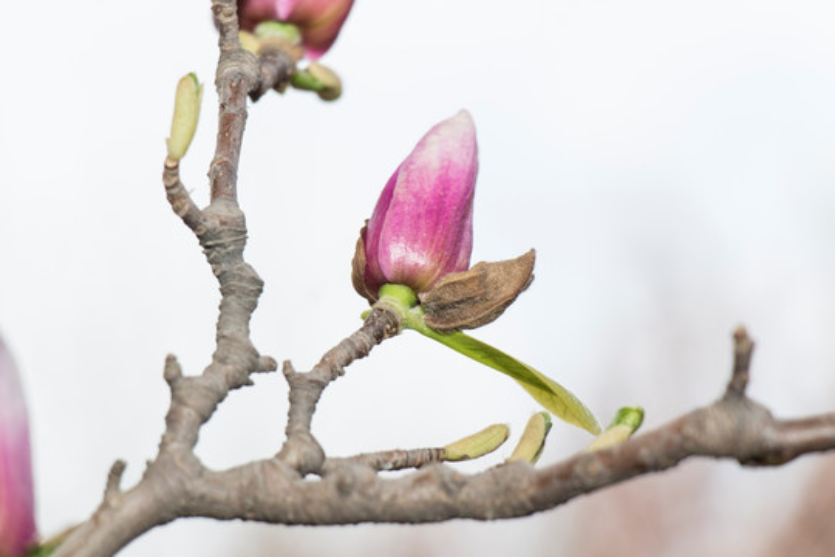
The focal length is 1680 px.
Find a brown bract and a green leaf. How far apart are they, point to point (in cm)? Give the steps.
Brown bract: pixel (477, 293), depth ≈ 44.3 cm
Green leaf: pixel (512, 370), depth ≈ 44.3 cm
Difference in the image plane ≈ 2.2 cm
Depth difference = 44.3 - 44.3 = 0.0 cm
Total distance = √(difference in the image plane² + depth difference²) = √(2.2² + 0.0²) = 2.2 cm
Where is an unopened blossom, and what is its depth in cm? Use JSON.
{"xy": [422, 214], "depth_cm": 44.3}
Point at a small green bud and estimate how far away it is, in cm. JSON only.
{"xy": [184, 116], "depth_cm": 39.1}
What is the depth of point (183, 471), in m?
0.34
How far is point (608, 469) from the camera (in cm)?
31.6
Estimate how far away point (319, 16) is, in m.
0.54
